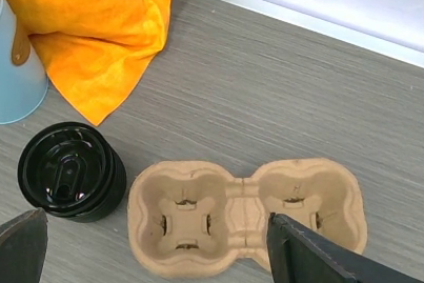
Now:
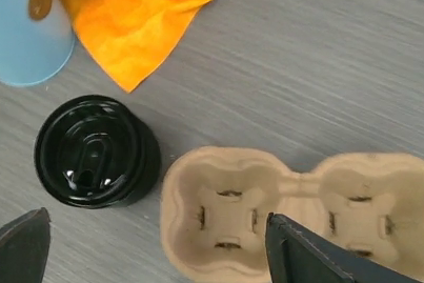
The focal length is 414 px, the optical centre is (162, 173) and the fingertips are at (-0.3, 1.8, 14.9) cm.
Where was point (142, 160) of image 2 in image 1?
[111, 174]
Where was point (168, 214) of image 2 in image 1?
[135, 219]
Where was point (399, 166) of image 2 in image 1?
[319, 168]
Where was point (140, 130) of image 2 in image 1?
[109, 150]
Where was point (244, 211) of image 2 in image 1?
[199, 218]
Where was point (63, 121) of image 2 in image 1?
[44, 143]
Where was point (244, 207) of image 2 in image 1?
[199, 214]
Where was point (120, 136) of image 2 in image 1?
[92, 156]
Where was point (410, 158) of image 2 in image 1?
[327, 161]
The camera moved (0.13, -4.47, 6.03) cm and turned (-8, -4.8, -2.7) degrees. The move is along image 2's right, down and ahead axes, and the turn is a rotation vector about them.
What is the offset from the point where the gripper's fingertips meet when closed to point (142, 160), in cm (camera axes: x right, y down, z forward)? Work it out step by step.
Same point in image 1: (111, 174)
Lens distortion: small
Without the rotation = (111, 174) rotated by (8, 4.8, 2.7) degrees = (147, 114)
Parallax in y = 114 − 160 = -46 px
Pixels from centre = 114 − 173 = -59 px
Depth = (focal length × move down − pixels from centre × move ahead) ÷ parallax = (414 × (-4.47) − (-59) × 6.03) ÷ (-46) = (-1850.58 − (-355.77)) ÷ (-46) = -1494.81 ÷ (-46) = 32.5 cm
Right of the camera = (x − centre x) × depth ÷ focal length = (142 − 162) × 32.5 ÷ 414 = -1.6 cm
Down from the camera = (y − centre y) × depth ÷ focal length = (160 − 173) × 32.5 ÷ 414 = -1.0 cm
From the fingertips = (right, down, depth) − fingertips = (-1.6, -1.0, 32.5) − (-0.3, 1.8, 14.9) = (-1.3, -2.8, 17.6) cm
If I closed now, would that point be between the fingertips? no
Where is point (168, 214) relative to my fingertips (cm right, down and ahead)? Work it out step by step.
Same point in image 1: (135, 219)
Lens distortion: small
Without the rotation = (135, 219) rotated by (8, 4.8, 2.7) degrees = (169, 160)
Parallax in y = 160 − 214 = -54 px
Pixels from centre = 160 − 173 = -13 px
Depth = (focal length × move down − pixels from centre × move ahead) ÷ parallax = (414 × (-4.47) − (-13) × 6.03) ÷ (-54) = (-1850.58 − (-78.39)) ÷ (-54) = -1772.19 ÷ (-54) = 32.8 cm
Right of the camera = (x − centre x) × depth ÷ focal length = (168 − 162) × 32.8 ÷ 414 = 0.5 cm
Down from the camera = (y − centre y) × depth ÷ focal length = (214 − 173) × 32.8 ÷ 414 = 3.2 cm
From the fingertips = (right, down, depth) − fingertips = (0.5, 3.2, 32.8) − (-0.3, 1.8, 14.9) = (0.8, 1.4, 17.9) cm
If I closed now, would that point be between the fingertips? no
